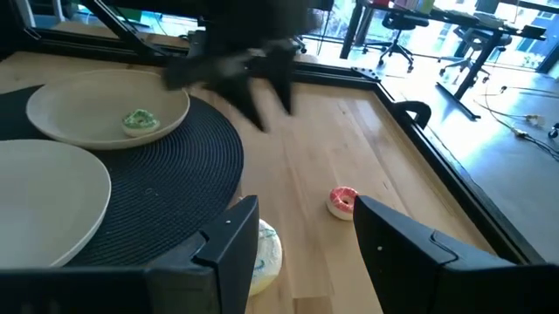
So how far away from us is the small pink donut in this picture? 35.8 cm
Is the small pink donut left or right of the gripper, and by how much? Right: 6.2 cm
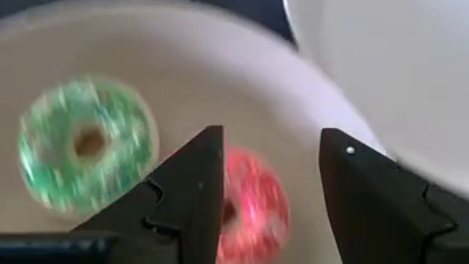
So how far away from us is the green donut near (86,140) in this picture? 16.1 cm
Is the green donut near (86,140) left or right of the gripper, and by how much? Left: 6.9 cm
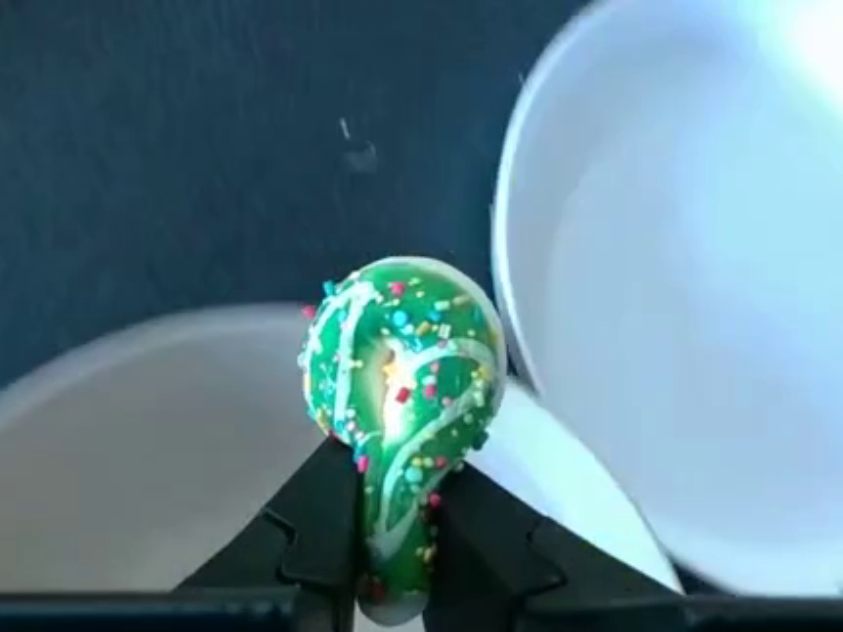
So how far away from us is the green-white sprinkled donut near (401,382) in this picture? 8.4 cm
